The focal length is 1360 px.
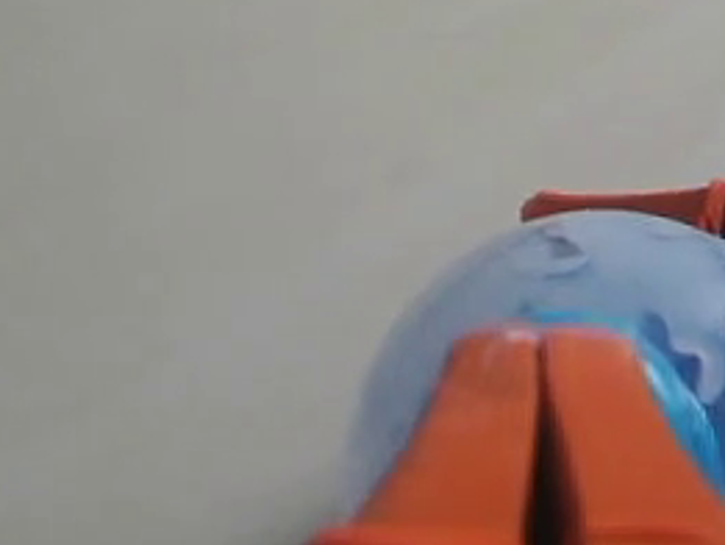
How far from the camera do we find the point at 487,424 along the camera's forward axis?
0.327ft

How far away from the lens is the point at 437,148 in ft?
1.44

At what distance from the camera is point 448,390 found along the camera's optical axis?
104mm

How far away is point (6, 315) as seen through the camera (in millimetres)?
424

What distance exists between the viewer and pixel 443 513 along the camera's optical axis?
0.291 feet

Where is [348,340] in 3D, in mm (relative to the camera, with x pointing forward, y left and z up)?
(415, 4, -20)

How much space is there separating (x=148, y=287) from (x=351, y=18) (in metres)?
0.11

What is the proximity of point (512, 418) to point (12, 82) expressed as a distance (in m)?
0.38

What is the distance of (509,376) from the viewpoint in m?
0.11

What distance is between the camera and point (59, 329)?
1.382 feet

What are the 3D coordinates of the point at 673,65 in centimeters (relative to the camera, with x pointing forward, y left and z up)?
(44.9, -10.4, 6.9)

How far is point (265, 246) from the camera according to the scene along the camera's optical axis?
0.43 m

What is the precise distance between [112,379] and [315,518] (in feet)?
0.24

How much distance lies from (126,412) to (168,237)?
55 mm

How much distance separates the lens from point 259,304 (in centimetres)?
42.1

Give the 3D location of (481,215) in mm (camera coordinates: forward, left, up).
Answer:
(430, -37, 17)

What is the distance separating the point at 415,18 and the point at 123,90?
0.322 feet

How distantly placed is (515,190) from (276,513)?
0.12 meters
